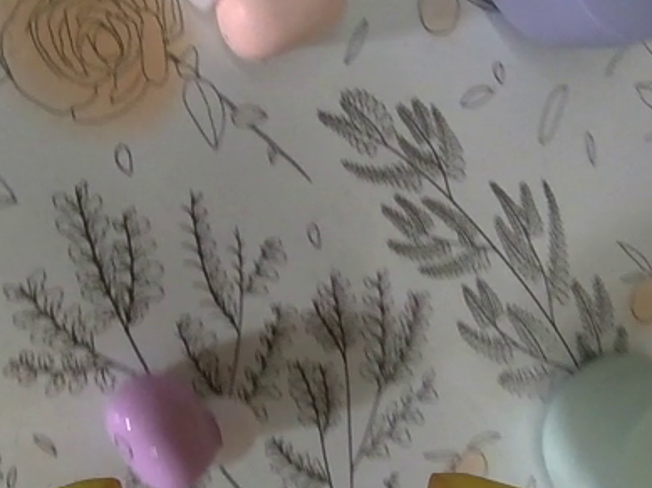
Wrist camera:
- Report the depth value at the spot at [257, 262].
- 12 centimetres
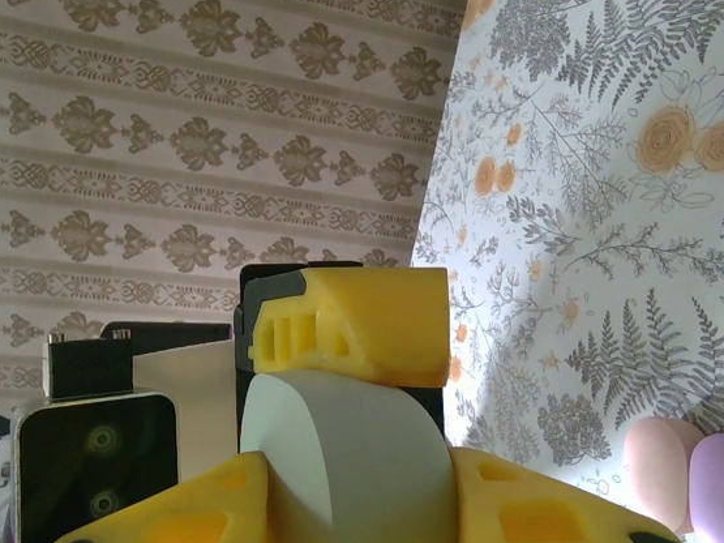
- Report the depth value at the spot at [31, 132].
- 61 centimetres
